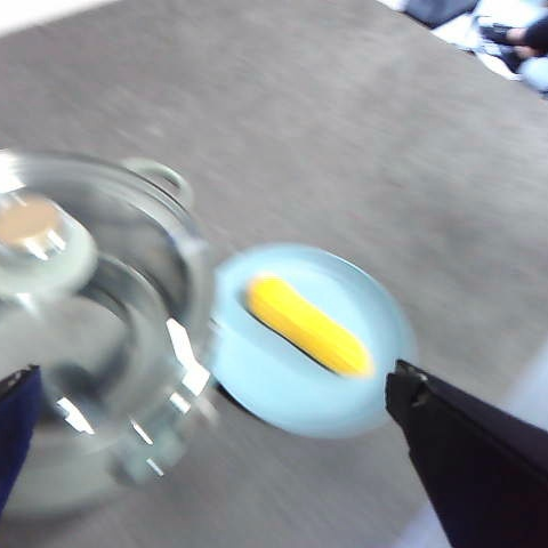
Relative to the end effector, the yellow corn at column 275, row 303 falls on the right.
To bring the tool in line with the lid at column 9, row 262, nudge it left.
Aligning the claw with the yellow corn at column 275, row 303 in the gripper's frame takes 2 inches to the right and 5 inches down.
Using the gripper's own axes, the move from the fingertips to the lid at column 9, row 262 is 5 inches to the left, 1 inch down and 7 inches forward.
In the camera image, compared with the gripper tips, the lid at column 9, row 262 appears higher.
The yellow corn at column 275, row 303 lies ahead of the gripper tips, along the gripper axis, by 13 inches.
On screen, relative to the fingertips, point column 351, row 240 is higher.
